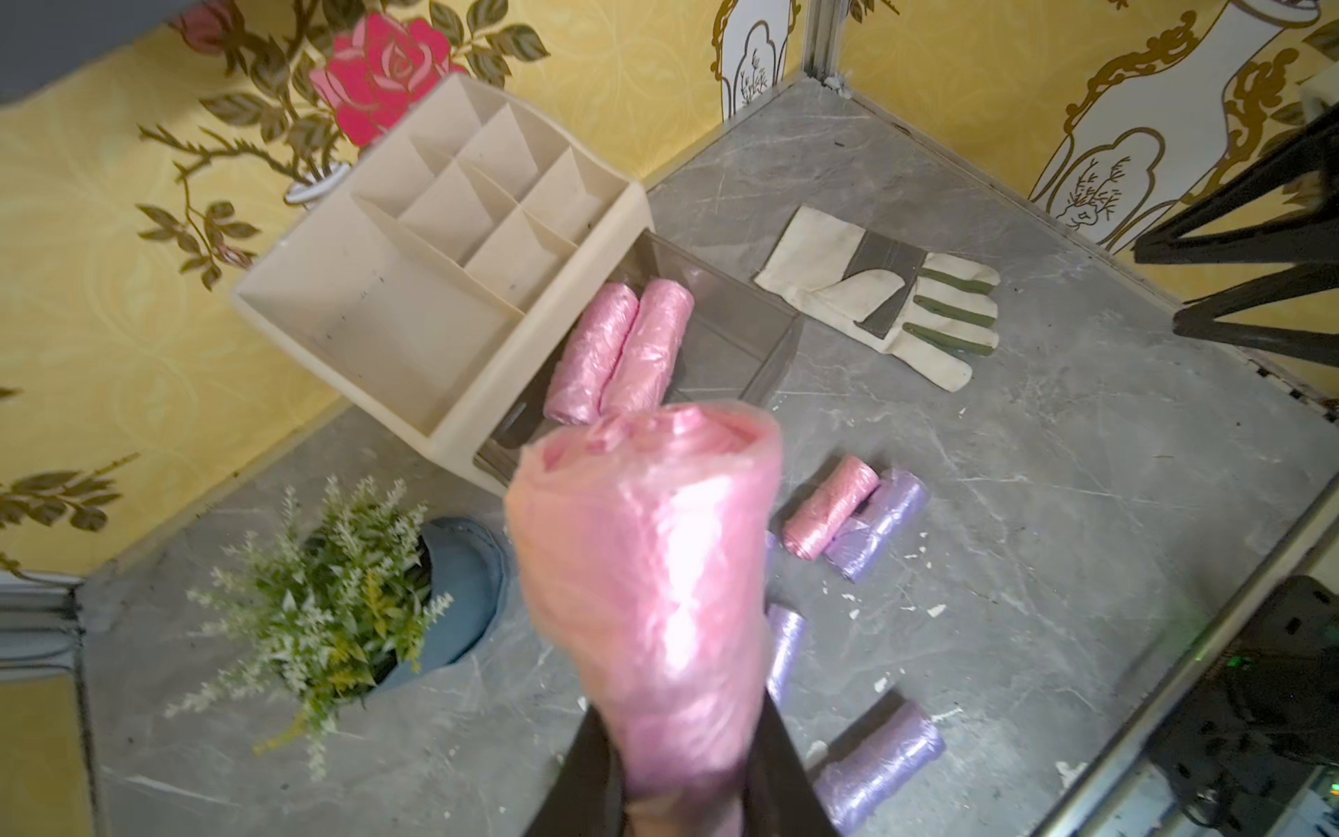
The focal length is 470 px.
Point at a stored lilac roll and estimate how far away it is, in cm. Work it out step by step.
Location: (899, 498)
Endpoints: (835, 567), (916, 477)
Span in the image = sqrt((916 - 835)**2 + (567 - 477)**2) = 121 px
Real span ~ 10.5 cm
Depth = focal length * real span / span in the image = 470 * 10.5 / 121 = 40.8 cm
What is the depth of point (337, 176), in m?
0.443
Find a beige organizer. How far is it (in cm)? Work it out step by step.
Location: (490, 184)
Endpoints: (358, 405), (557, 127)
Span in the image = sqrt((557 - 358)**2 + (405 - 127)**2) = 342 px
Real span ~ 20.2 cm
Depth = focal length * real span / span in the image = 470 * 20.2 / 342 = 27.8 cm
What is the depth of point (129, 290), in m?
0.402
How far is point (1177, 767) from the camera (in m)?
0.348
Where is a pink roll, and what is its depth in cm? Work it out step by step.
Location: (634, 393)
Endpoints: (625, 343), (674, 363)
Span in the image = sqrt((674 - 625)**2 + (363 - 343)**2) = 53 px
Real span ~ 3.6 cm
Depth = focal length * real span / span in the image = 470 * 3.6 / 53 = 31.9 cm
